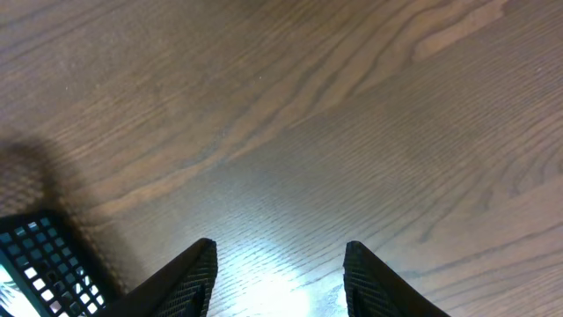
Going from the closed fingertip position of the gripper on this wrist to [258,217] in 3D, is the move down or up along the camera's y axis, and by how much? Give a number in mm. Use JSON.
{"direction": "down", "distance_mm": 30}

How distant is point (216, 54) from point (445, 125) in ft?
0.82

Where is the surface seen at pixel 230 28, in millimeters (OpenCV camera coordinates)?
(-49, -132, 291)

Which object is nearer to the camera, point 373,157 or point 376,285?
point 376,285

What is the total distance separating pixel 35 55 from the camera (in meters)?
0.29

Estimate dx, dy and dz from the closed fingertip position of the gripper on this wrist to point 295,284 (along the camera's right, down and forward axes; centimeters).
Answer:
(1.8, 10.8, 22.5)

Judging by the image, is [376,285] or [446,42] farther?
[446,42]

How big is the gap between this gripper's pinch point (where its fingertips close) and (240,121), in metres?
0.22

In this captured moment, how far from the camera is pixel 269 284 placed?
32.0 centimetres

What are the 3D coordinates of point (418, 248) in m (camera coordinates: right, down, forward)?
(0.155, 0.101, 0.315)

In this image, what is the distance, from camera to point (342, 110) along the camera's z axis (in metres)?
0.30

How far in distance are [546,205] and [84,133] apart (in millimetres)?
507

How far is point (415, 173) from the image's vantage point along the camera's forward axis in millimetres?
306

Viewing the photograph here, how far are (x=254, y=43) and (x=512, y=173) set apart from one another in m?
0.31

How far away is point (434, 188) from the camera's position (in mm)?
308

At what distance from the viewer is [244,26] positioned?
0.29 meters

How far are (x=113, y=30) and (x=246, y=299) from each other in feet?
1.06

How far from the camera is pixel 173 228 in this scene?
314 millimetres

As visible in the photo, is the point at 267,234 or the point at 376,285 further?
the point at 267,234

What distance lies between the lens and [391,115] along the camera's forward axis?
0.985 ft

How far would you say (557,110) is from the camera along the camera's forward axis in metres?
0.30

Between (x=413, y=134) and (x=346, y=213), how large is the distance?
0.11 m

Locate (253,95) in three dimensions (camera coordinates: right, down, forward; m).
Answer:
(-0.026, -0.064, 0.299)

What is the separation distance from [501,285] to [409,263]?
0.357 feet

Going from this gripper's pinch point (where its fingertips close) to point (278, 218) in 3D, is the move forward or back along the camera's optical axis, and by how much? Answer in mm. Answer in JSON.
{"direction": "forward", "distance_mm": 217}
